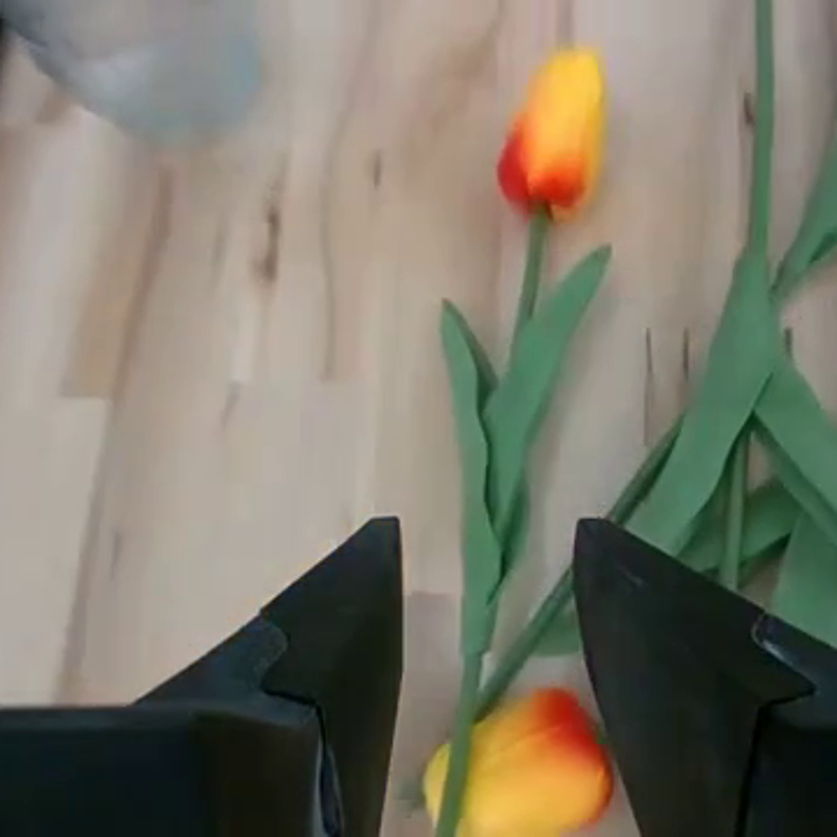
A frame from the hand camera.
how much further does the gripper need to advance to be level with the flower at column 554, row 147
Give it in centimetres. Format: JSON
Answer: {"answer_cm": 13}
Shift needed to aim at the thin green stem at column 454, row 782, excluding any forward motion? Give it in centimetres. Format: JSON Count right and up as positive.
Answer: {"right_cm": 0, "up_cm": -8}
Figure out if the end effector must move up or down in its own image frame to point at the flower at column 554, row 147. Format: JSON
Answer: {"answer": "up"}
